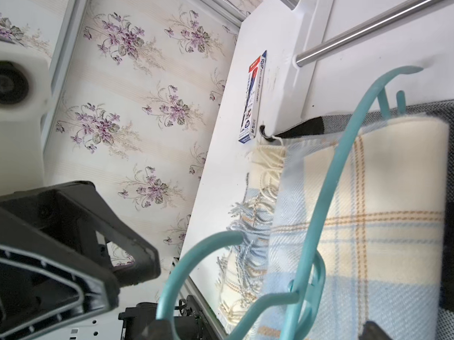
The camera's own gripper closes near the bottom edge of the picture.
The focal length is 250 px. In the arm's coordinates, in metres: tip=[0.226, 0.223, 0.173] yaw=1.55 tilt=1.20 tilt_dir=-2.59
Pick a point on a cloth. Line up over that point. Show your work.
Cloth: at (372, 264)
Going straight down, the gripper lands at: (430, 328)
Gap right in the image ≈ -0.026 m
Gap up in the image ≈ 0.041 m
Image right, in the arm's axes = (cos(yaw), sin(yaw)) = (cos(1.55), sin(1.55)) = (0.021, 1.000)
Image up, in the arm's axes = (-sin(yaw), cos(yaw)) = (-1.000, 0.021)
Move = gap right · image right + gap up · image up = -0.026 · (0.021, 1.000) + 0.041 · (-1.000, 0.021) = (-0.042, -0.025) m
Target = tip + move = (0.226, 0.223) + (-0.042, -0.025) = (0.184, 0.198) m
Distance to move = √((-0.042)² + (-0.025)²) = 0.049 m
Already lined up (within 0.02 m)? 0.049 ≥ 0.02, so no
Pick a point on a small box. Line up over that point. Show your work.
Small box: at (247, 132)
Going straight down, the gripper lands at: (430, 328)
Gap right in the image ≈ -0.264 m
Gap up in the image ≈ 0.324 m
Image right, in the arm's axes = (cos(yaw), sin(yaw)) = (cos(1.55), sin(1.55)) = (0.021, 1.000)
Image up, in the arm's axes = (-sin(yaw), cos(yaw)) = (-1.000, 0.021)
Move = gap right · image right + gap up · image up = -0.264 · (0.021, 1.000) + 0.324 · (-1.000, 0.021) = (-0.330, -0.257) m
Target = tip + move = (0.226, 0.223) + (-0.330, -0.257) = (-0.104, -0.034) m
Distance to move = √((-0.330)² + (-0.257)²) = 0.418 m
Already lined up (within 0.02 m)? 0.418 ≥ 0.02, so no
